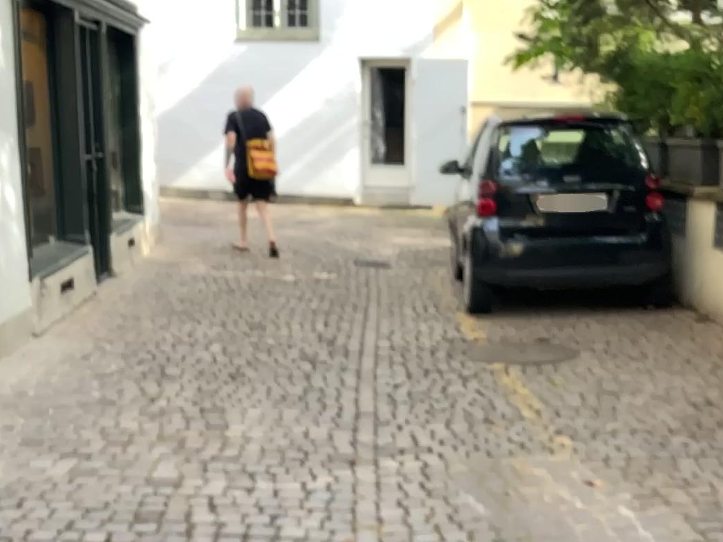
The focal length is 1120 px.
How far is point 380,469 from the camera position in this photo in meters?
4.68

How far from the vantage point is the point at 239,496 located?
14.2ft

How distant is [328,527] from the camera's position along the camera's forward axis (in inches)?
158

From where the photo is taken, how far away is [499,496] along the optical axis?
4.32 metres

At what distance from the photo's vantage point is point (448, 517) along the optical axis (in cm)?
411
